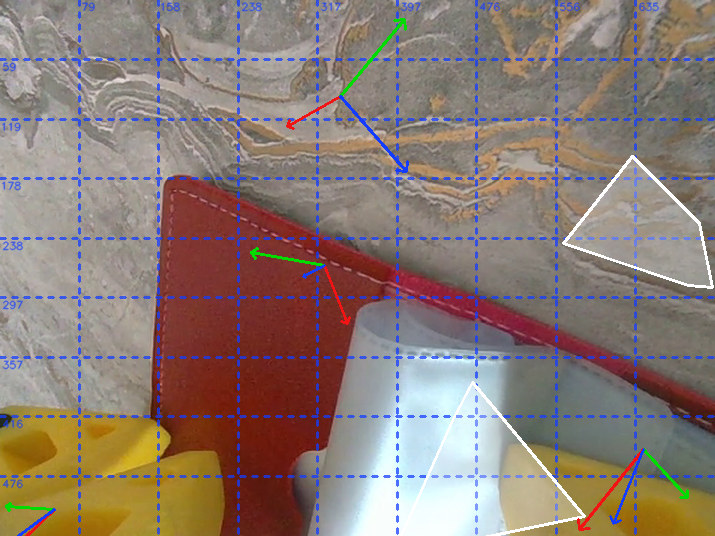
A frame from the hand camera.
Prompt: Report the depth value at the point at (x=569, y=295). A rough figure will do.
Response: 9 centimetres

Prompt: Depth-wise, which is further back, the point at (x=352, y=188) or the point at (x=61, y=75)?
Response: The point at (x=61, y=75)

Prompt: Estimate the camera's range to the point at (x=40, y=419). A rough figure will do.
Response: 13 centimetres

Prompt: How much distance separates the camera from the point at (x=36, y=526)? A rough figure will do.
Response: 7 centimetres

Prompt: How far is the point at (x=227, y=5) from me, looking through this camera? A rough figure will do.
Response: 11 centimetres

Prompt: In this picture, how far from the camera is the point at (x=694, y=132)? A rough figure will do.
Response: 7 centimetres

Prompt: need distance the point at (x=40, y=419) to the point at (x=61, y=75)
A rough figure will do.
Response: 9 centimetres

